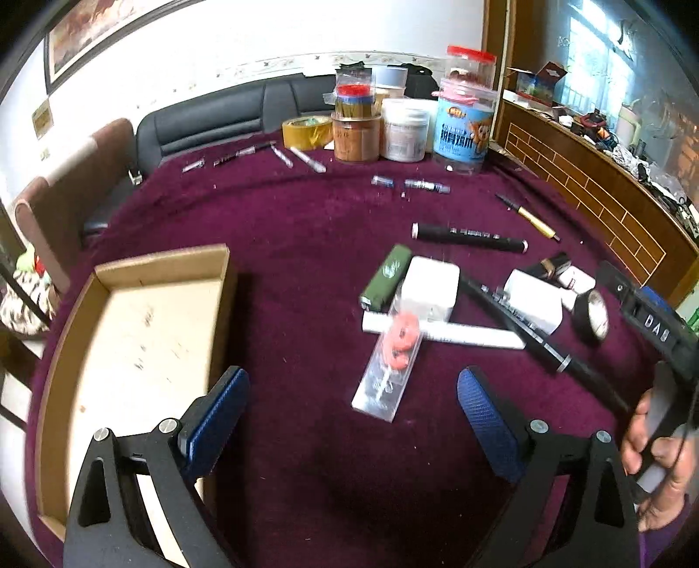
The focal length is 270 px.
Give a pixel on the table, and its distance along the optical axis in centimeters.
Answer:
(306,227), 29.7 centimeters

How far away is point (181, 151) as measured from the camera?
42.10 inches

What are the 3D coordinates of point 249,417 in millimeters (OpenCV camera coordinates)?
(-71, 85, 166)

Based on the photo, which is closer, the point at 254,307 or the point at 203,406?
the point at 203,406

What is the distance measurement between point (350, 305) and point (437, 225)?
0.158 meters

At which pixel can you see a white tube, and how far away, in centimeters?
(472, 334), 19.6 centimeters

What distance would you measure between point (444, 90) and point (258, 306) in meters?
0.413

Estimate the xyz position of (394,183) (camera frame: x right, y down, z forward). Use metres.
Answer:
(0.064, -0.163, 0.364)

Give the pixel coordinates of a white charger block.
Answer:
(430, 284)

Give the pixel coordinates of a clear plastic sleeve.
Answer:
[385, 376]

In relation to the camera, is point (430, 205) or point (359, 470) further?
point (430, 205)

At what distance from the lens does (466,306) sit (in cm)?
22.6

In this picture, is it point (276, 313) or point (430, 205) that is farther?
point (430, 205)

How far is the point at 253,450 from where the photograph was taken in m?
0.150

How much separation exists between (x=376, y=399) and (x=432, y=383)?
44 millimetres

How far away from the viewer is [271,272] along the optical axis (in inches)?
9.96

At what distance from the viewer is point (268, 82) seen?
1.015 m

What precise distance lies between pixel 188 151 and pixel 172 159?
82.0 centimetres

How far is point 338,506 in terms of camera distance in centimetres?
12.9

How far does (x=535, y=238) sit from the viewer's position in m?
0.296

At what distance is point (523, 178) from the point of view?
0.367m

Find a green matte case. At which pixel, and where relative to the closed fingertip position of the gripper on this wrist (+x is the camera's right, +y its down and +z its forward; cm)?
(389, 273), offset (3.4, -5.4, 10.6)
